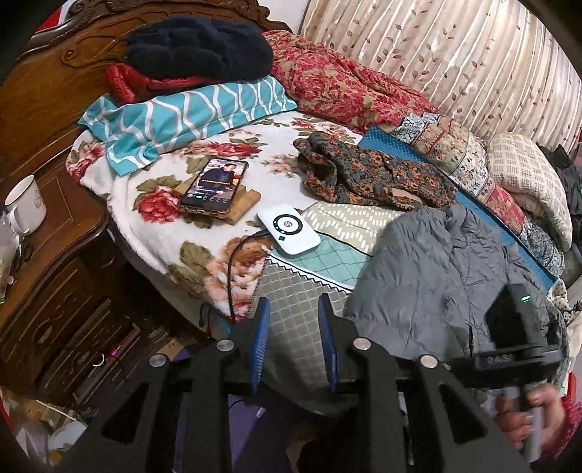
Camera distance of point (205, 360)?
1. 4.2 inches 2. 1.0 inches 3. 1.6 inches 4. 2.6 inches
4.
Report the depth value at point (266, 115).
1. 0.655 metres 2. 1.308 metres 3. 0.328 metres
1.
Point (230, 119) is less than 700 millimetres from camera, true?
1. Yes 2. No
1.
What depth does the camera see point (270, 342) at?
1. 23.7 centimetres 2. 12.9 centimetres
1.
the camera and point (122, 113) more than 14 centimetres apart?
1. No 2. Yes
2.
